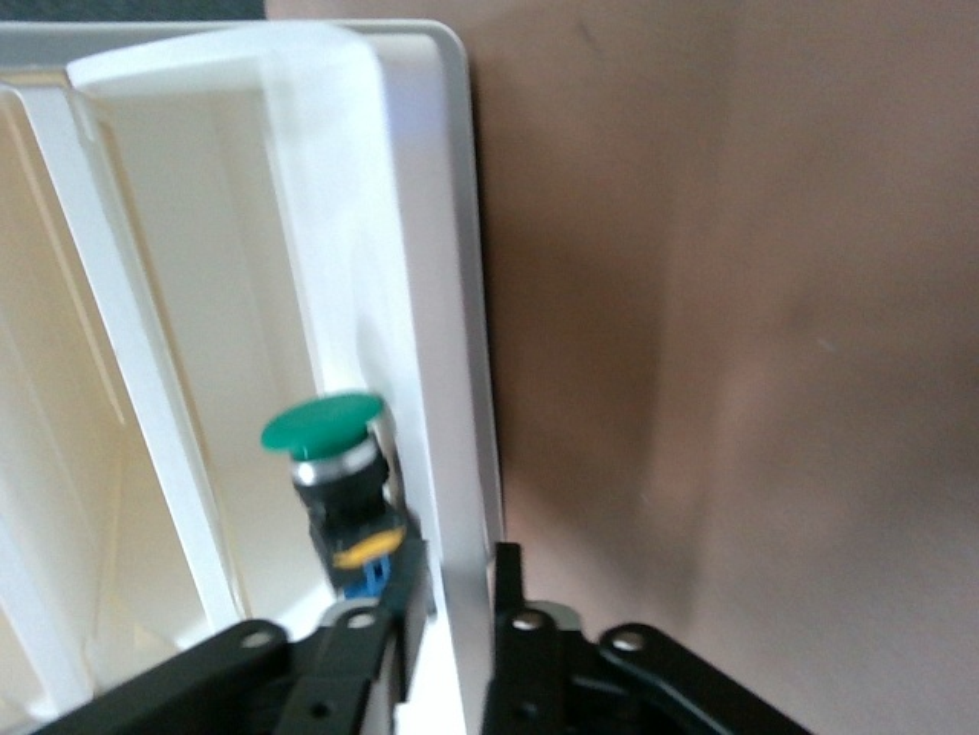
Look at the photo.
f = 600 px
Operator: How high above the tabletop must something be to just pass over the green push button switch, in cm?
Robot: 11.6 centimeters
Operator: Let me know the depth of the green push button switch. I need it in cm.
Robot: 17.9 centimeters
